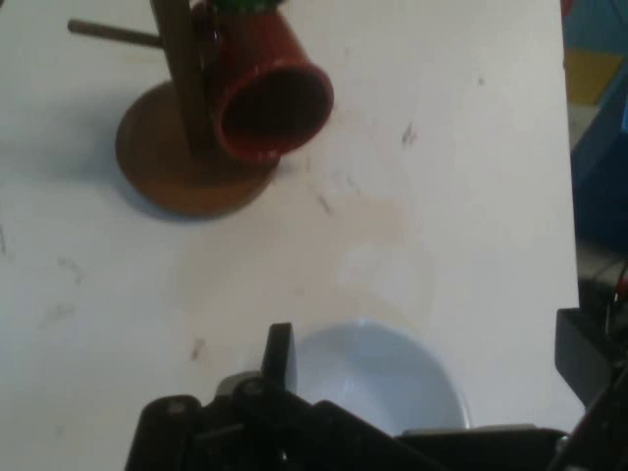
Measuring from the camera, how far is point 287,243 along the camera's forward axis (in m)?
0.506

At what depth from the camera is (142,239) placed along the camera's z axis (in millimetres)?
501

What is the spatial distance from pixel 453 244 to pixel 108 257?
291 mm

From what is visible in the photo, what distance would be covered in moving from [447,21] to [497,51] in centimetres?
6.3

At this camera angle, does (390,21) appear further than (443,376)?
Yes

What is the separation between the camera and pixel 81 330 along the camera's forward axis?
1.519ft

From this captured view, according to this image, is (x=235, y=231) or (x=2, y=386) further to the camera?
(x=235, y=231)

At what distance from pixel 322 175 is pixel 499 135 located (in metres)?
0.177

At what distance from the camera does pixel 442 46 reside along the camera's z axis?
0.621 m

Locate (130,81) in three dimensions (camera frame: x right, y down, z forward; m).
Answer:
(-0.178, -0.149, 0.580)

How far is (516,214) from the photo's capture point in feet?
1.742

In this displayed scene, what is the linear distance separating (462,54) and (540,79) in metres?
0.082

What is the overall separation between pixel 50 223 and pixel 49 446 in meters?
0.183

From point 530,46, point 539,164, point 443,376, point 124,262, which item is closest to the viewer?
point 443,376

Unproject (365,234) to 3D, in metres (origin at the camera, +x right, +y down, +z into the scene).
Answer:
(0.044, -0.001, 0.514)

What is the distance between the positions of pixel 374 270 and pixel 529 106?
24.2 centimetres

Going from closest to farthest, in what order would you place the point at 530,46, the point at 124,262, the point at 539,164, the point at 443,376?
the point at 443,376 → the point at 124,262 → the point at 539,164 → the point at 530,46

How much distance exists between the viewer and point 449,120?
57.7cm

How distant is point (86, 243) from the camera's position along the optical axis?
0.497 metres

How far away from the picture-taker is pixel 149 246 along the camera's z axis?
499 mm

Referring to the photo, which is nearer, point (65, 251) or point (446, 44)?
point (65, 251)

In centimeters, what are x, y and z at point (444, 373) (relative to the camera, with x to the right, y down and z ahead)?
(9.2, 9.9, 42.6)

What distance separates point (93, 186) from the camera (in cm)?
52.3
